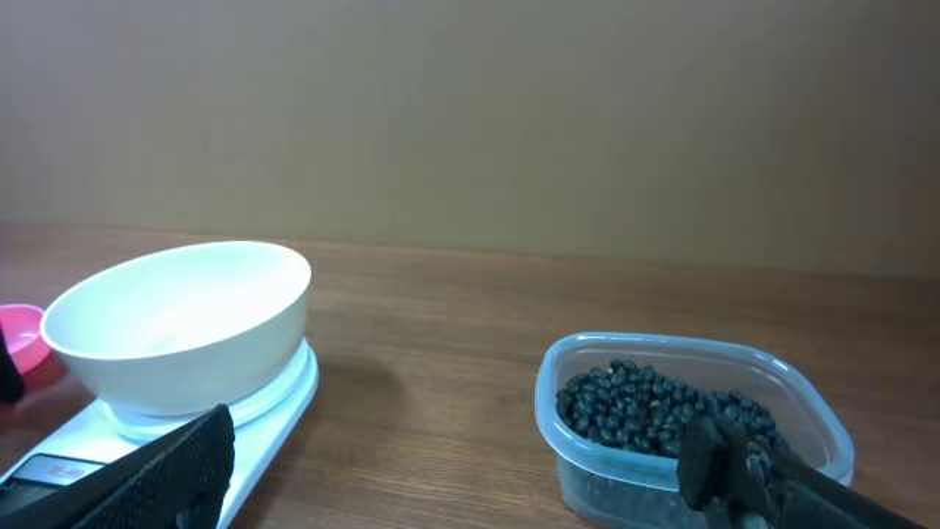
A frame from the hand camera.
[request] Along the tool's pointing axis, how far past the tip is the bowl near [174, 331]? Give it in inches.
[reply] 10.0 in
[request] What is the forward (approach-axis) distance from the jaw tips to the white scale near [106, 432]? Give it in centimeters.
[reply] 16.7 cm
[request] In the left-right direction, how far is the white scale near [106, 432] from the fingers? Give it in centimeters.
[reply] left by 24.2 cm
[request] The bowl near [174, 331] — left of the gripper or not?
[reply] yes
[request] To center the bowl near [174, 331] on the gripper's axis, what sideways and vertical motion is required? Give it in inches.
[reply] left by 9.4 in, down by 5.5 in
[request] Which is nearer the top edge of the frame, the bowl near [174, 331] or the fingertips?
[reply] the bowl near [174, 331]
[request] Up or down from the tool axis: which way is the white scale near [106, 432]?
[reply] down
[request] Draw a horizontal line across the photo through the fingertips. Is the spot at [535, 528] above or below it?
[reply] below
